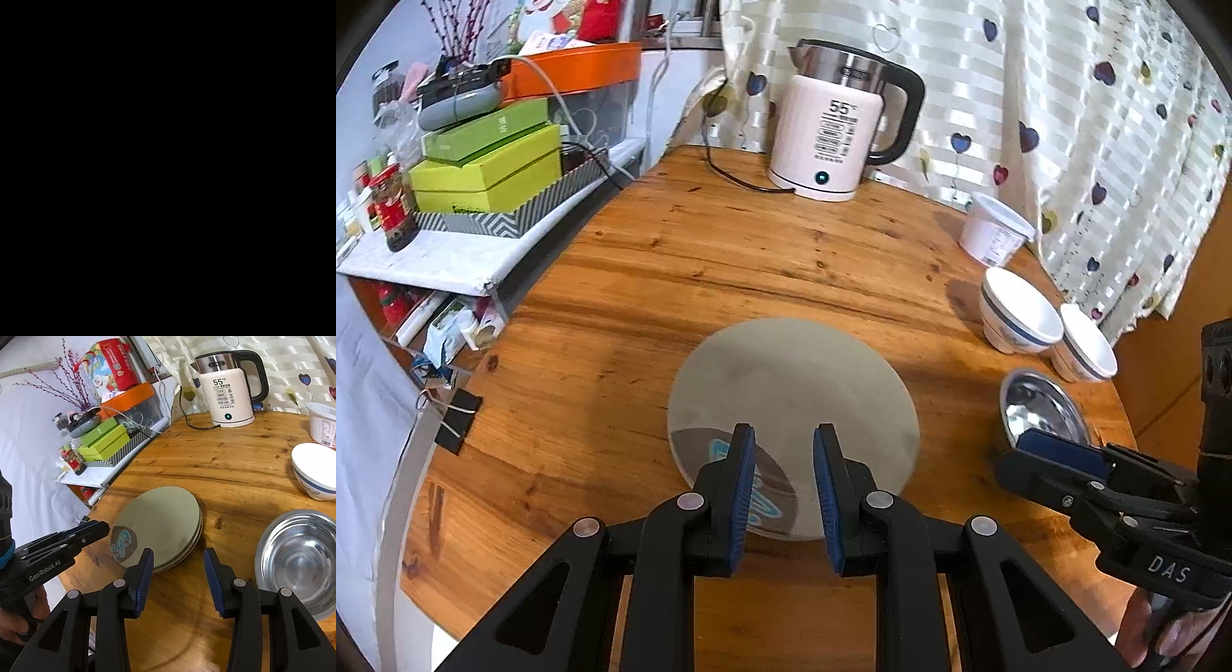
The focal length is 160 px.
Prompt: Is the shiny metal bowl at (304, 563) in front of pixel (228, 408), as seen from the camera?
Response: Yes.

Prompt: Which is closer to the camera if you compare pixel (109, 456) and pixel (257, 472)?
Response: pixel (257, 472)

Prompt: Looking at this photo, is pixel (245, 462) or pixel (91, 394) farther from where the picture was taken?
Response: pixel (91, 394)

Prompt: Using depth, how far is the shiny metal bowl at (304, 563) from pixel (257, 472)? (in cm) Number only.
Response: 18.2

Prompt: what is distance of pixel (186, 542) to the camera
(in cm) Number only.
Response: 18.5

